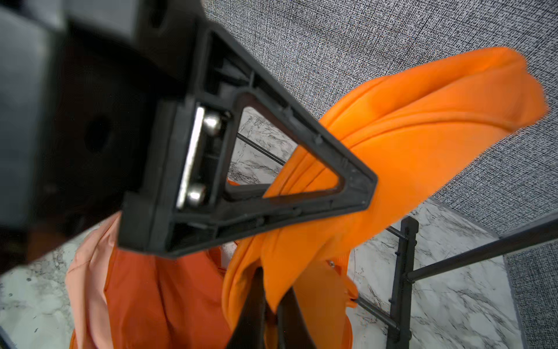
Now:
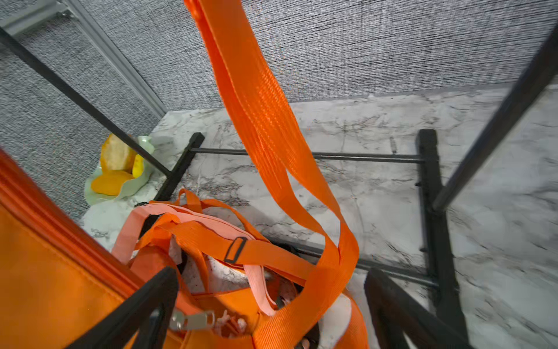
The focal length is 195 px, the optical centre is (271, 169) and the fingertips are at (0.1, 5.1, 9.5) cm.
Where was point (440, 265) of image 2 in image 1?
[403, 317]
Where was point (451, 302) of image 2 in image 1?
[404, 343]
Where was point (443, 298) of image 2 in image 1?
[400, 340]
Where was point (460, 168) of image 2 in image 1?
[435, 263]
